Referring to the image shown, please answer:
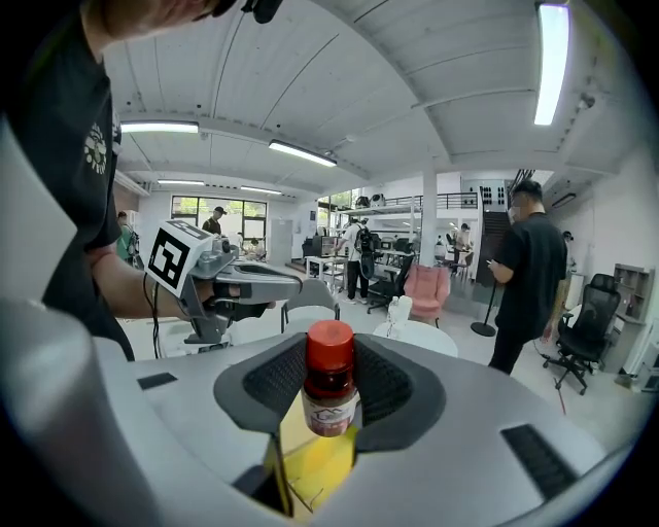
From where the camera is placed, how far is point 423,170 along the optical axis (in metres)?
2.539

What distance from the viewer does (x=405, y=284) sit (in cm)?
215.2

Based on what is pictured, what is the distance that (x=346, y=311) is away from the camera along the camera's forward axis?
8.289 ft

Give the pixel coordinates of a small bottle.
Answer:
(330, 396)

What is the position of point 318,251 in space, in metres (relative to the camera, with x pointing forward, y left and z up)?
(3.340, 0.257, 0.140)

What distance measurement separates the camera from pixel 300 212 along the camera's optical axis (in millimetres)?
5713

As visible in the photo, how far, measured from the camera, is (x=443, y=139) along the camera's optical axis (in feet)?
5.547

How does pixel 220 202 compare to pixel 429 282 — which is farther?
pixel 220 202

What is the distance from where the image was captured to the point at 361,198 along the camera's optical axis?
3524mm

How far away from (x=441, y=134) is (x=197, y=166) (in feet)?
16.405

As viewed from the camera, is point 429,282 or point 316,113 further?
point 429,282

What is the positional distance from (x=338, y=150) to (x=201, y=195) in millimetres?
5107

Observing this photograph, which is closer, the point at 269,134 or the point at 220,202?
the point at 269,134

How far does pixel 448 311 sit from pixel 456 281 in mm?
1521

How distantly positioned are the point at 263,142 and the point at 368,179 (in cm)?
251.0

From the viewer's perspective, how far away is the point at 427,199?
8.405 feet

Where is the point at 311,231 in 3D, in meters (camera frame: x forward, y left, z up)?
(5.914, 0.735, 1.040)

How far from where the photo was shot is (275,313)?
248.7cm
